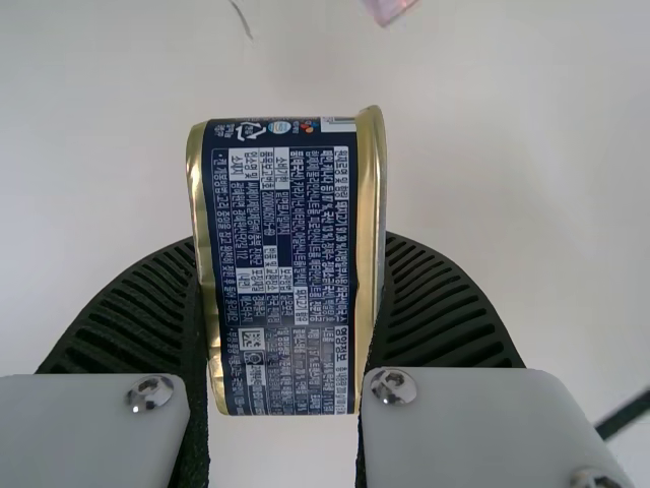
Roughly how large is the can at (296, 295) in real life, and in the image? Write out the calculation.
True size ≈ 7.7 cm
Opposite edges: (282, 118), (306, 414)
Apparent size = √((306 - 282)² + (414 - 118)²) = 297 px
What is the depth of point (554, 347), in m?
0.311
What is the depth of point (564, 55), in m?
0.276
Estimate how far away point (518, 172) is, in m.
0.285
